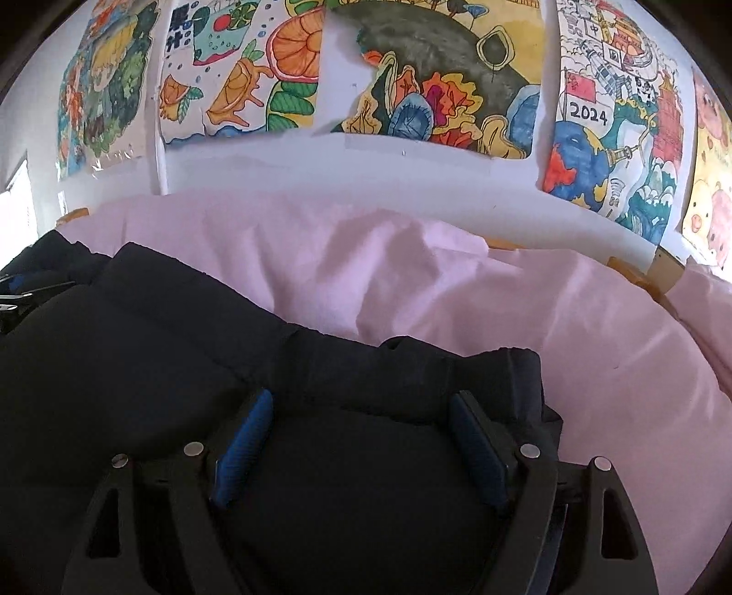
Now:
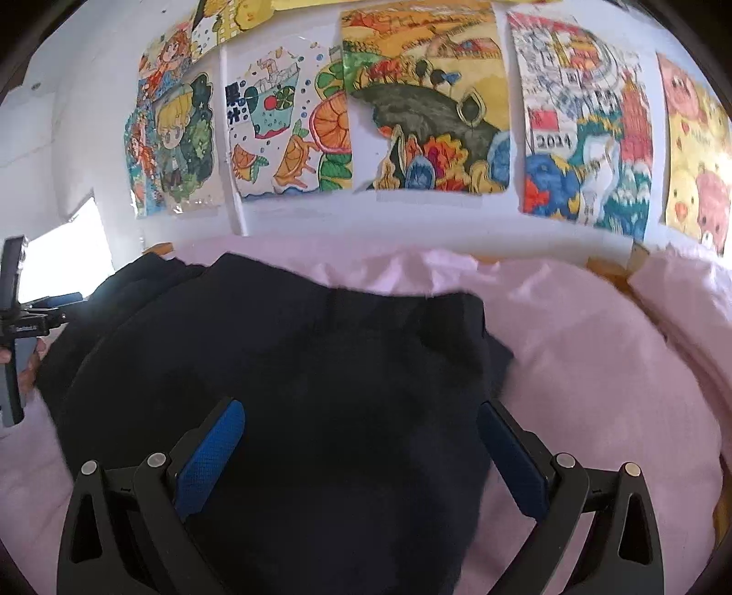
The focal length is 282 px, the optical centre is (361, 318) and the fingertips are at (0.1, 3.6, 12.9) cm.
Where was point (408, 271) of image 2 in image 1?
[392, 251]
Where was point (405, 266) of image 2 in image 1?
[388, 243]
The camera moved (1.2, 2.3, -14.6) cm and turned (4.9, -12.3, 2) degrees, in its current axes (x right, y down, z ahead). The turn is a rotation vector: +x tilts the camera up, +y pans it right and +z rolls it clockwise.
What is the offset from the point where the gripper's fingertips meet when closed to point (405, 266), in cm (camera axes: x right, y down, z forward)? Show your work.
Same point in image 1: (388, 243)
Lens distortion: small
Corrected for the turn = (388, 243) rotated by (-4.9, 12.3, -2) degrees = (448, 264)
Disparity in x = 448 - 405 = 43 px
Pixels from centre = 448 - 361 = 87 px
Depth = (focal length * move right - pixels from centre * move ahead) / disparity = (282 * 1.2 - 87 * (-14.6)) / 43 = (338.4 - (-1270.2)) / 43 = 1608.6 / 43 = 37.4 cm
Right of the camera ≈ 5.9 cm
Down from the camera ≈ -7.1 cm
From the fingertips = (right, down, depth) - fingertips = (5.9, -7.1, 37.4) - (0.1, 3.6, 12.9) = (5.8, -10.7, 24.5) cm
Between the fingers? no
